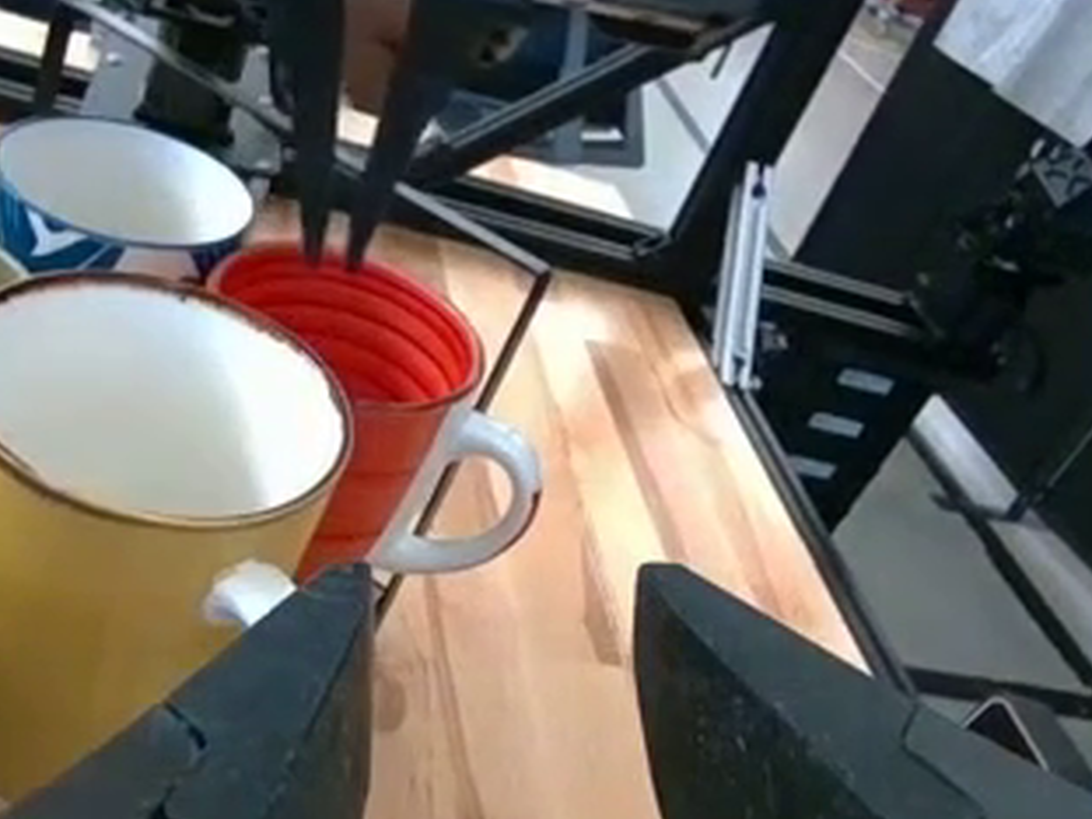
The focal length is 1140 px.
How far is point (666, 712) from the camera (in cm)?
9.4
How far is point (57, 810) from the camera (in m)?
0.062
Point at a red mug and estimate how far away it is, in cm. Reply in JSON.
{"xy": [365, 316], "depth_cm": 36.6}
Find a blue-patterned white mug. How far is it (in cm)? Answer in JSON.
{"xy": [110, 197], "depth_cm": 36.2}
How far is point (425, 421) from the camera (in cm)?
32.5
